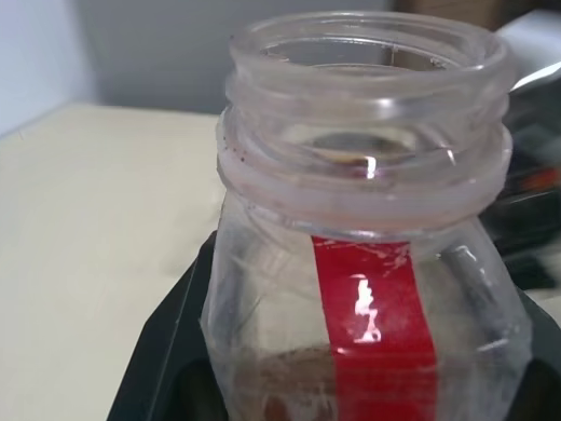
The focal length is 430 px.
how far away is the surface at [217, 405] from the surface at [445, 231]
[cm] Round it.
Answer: 4
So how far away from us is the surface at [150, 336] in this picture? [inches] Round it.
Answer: 3
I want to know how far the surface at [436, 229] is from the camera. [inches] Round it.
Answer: 3
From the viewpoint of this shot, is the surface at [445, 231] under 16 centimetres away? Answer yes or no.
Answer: yes
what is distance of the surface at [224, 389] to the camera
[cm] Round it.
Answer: 6
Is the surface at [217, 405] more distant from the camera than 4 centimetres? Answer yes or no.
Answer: yes
